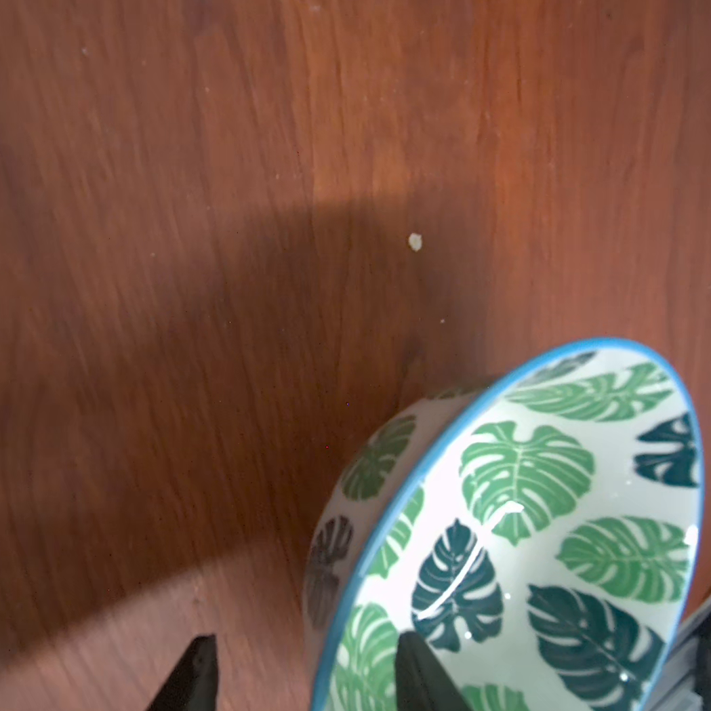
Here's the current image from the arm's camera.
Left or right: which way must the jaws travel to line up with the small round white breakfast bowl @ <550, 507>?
right
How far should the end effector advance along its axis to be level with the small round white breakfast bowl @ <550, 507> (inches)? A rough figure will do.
2
